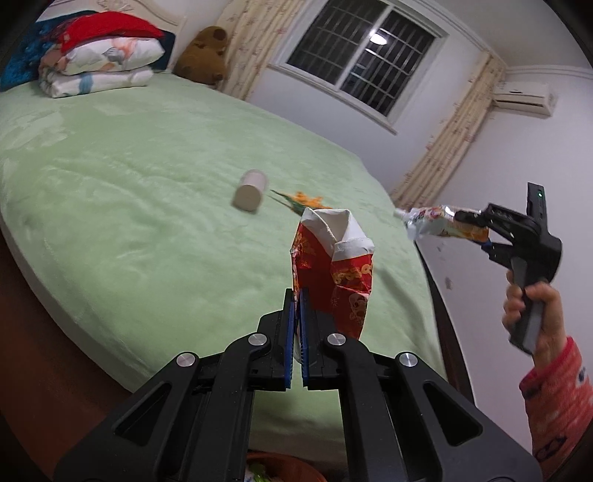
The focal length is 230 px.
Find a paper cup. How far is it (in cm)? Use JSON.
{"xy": [250, 191], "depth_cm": 34.7}
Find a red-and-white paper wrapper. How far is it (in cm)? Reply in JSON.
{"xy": [334, 267], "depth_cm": 11.4}
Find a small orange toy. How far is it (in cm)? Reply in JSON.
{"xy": [304, 200], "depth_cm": 44.2}
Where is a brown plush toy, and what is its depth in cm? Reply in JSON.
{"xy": [200, 56], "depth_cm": 150.5}
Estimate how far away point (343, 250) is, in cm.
11.1
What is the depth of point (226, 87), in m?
1.90
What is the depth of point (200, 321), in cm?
18.5
